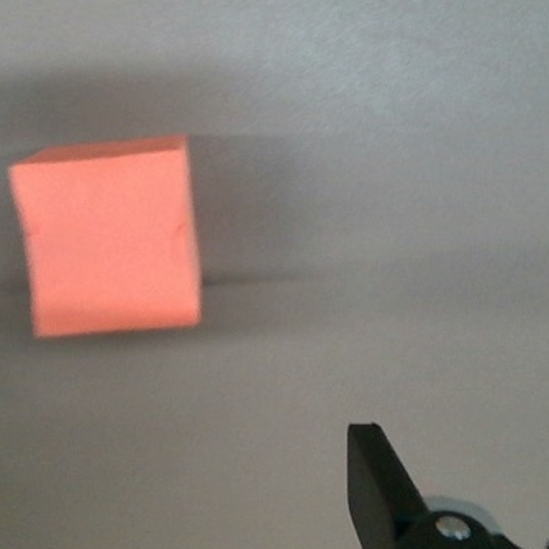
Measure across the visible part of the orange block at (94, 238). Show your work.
Real size: about 6.2 cm
Edge pixels: (25, 246), (194, 229)
Size in the image = sqrt((194 - 25)^2 + (246 - 229)^2) = 170 px
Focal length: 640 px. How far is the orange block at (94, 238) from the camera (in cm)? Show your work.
Distance = focal length * real size / size in the image = 640 * 6.2 / 170 = 23.3 cm
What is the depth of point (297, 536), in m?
0.314
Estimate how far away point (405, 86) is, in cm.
27.2
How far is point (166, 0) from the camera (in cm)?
26.5
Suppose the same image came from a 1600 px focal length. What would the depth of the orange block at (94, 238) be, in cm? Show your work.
Distance = focal length * real size / size in the image = 1600 * 6.2 / 170 = 58.4 cm
